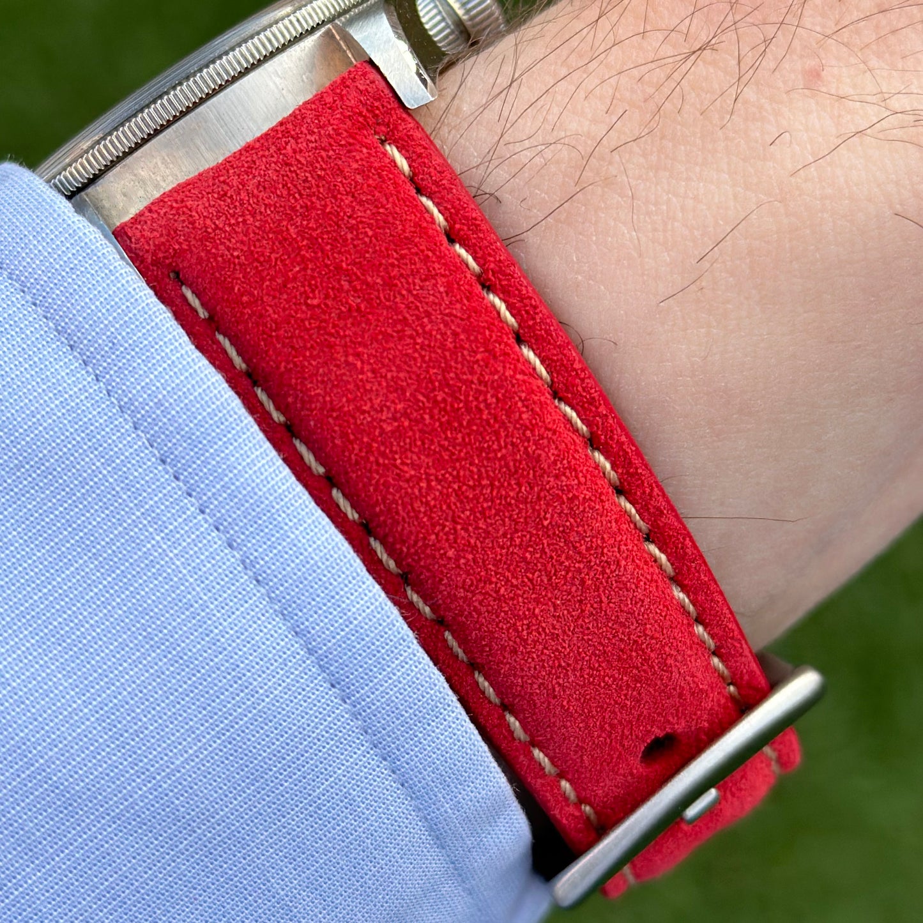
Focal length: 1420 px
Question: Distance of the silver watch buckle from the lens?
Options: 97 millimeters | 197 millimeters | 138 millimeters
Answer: 97 millimeters

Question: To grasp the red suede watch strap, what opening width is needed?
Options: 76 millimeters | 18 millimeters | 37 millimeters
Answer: 18 millimeters

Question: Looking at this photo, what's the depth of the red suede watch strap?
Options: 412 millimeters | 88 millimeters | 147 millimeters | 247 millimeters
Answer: 88 millimeters

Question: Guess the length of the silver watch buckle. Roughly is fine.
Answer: 24 millimeters.

